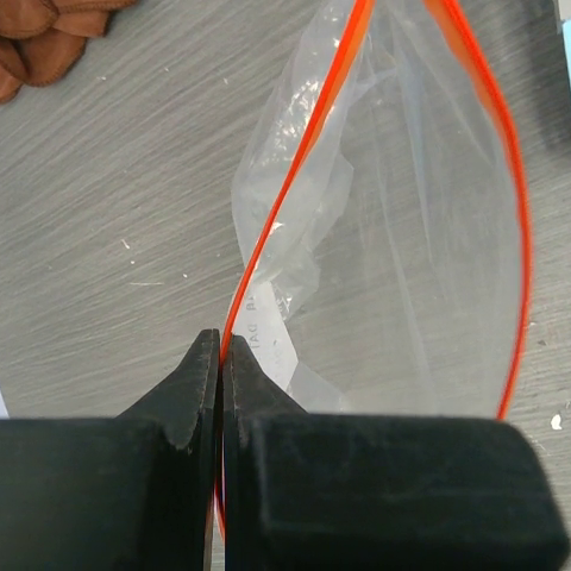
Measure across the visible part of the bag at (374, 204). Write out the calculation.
Real size ≈ 19.3 cm
Opposite edges: (232, 200), (527, 210)
Size in the image = sqrt((527 - 232)^2 + (210 - 200)^2) = 295 px
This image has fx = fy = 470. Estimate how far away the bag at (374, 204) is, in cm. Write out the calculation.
Depth = focal length * real size / size in the image = 470 * 19.3 / 295 = 30.7 cm
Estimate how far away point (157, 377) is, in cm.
42.2
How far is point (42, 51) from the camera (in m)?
0.409
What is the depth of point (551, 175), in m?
0.266
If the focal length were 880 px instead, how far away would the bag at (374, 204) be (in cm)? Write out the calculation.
Depth = focal length * real size / size in the image = 880 * 19.3 / 295 = 57.6 cm
